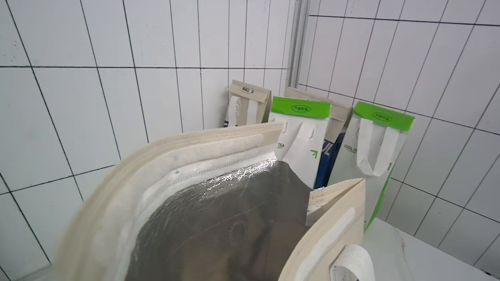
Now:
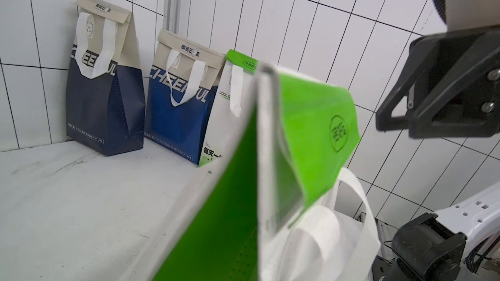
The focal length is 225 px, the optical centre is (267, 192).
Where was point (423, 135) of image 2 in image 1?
moved
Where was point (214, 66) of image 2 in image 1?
[339, 118]
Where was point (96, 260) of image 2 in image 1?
out of view
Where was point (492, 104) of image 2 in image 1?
moved
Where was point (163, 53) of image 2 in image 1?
hidden
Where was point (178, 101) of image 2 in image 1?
hidden
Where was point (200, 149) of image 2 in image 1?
hidden
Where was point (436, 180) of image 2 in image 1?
out of view
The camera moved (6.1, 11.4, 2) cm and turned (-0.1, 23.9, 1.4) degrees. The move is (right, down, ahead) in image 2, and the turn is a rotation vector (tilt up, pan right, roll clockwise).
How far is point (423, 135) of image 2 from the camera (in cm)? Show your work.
Match in image 1: it moved, so can't triangulate
Estimated depth ≈ 15.8 cm
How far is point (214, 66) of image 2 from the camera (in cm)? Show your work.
Match in image 1: (339, 118)
Lens distortion: small, but non-square pixels can throw off triangulation
Estimated depth ≈ 51.8 cm
